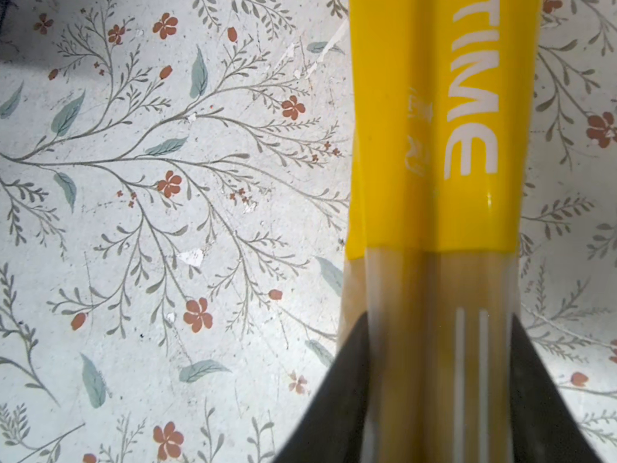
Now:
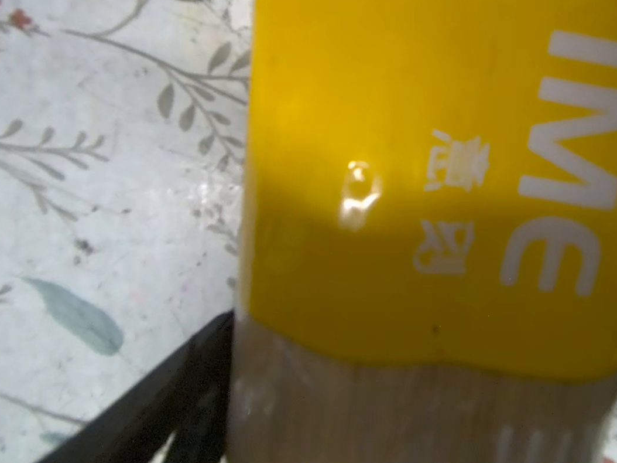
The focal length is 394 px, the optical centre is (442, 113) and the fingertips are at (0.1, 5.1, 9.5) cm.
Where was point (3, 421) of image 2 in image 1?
[291, 332]
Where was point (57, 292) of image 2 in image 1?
[327, 264]
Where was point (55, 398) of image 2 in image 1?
[315, 319]
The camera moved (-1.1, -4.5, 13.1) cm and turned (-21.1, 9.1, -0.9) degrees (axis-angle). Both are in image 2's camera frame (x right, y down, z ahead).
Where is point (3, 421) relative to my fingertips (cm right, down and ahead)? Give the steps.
Match in image 1: (291, 332)
Lens distortion: small
With the camera's turn undone = (291, 332) rotated by (21.1, -9.1, 0.9) degrees = (236, 174)
Disparity in y = 174 - 421 = -247 px
Pixels from centre = 174 - 113 = 61 px
Depth = (focal length * move down - pixels from centre * move ahead) / disparity = (394 * (-4.5) - 61 * 13.1) / (-247) = (-1773 - 799.1) / (-247) = -2572.1 / (-247) = 10.4 cm
Right of the camera: about -11.6 cm
Down from the camera: about 7.6 cm
From the fingertips = (right, down, depth) - fingertips = (-11.6, 7.6, 10.4) - (0.1, 5.1, 9.5) = (-11.7, 2.5, 0.9) cm
Would the fingertips close on that exact spot? no
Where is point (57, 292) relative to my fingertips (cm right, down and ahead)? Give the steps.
Match in image 1: (327, 264)
Lens distortion: small
With the camera's turn undone = (327, 264) rotated by (21.1, -9.1, 0.9) degrees = (264, 114)
Disparity in x = 264 - 57 = 207 px
Pixels from centre = 264 - 442 = -178 px
Depth = (focal length * move right - pixels from centre * move ahead) / disparity = (394 * (-1.1) - (-178) * 13.1) / 207 = (-433.4 - (-2331.8)) / 207 = 1898.4 / 207 = 9.2 cm
Right of the camera: about -9.0 cm
Down from the camera: about 3.9 cm
From the fingertips = (right, down, depth) - fingertips = (-9.0, 3.9, 9.2) - (0.1, 5.1, 9.5) = (-9.1, -1.2, -0.3) cm
Would the fingertips close on that exact spot? no
